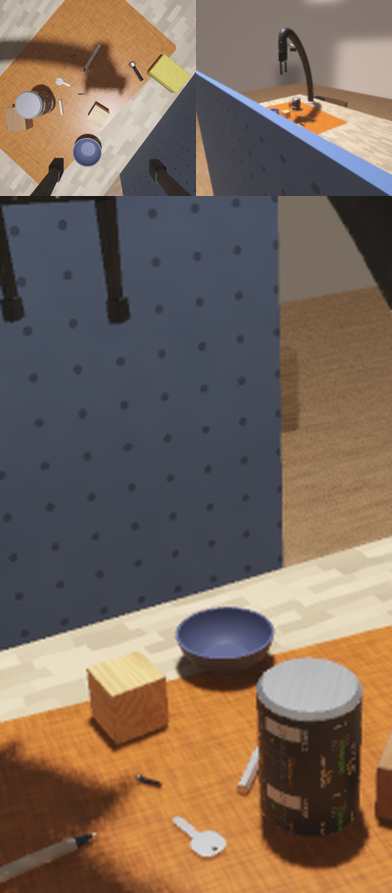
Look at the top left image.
Looking down the gripper's axis, how far ahead of the tips is the driver bit seen at <61, 107>?
=> About 341 mm.
Give the along-axis distance from the fingertip plane to the pen seen at <91, 58>.
=> 332 mm in the pointing direction.
how far to strafe and how far to raise or lower to aim at the driver bit seen at <61, 107>
=> Go 126 mm left and 30 mm up.
Let me know if the bowl seen at <87, 152> or the can seen at <34, 104> is nearer to the fingertips.
=> That would be the can.
how much to move the arm left or right and up or down so it lines up with the key seen at <61, 82>
=> Move the gripper 126 mm left and 111 mm up.
Horizontal and vertical move so the jaws point at the bolt seen at <81, 94>?
=> Jog 59 mm left and 72 mm up.
